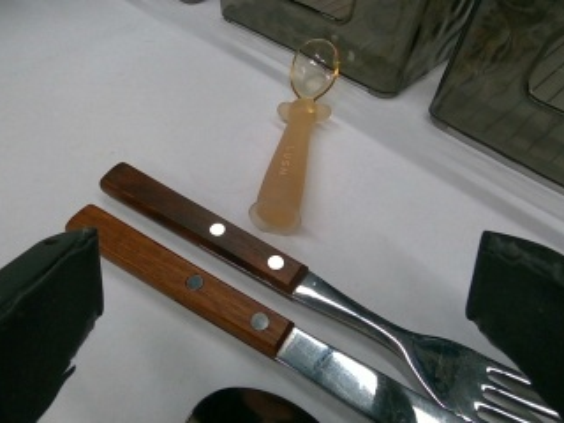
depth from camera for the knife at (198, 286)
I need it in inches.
roughly 5.2 in
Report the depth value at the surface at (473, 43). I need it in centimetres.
roughly 17.3 cm
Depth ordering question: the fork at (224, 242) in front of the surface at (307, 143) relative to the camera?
yes
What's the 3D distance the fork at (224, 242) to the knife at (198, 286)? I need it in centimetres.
roughly 2.1 cm
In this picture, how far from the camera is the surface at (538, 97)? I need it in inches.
roughly 6.5 in
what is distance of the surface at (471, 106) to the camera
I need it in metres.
roughly 0.187 m
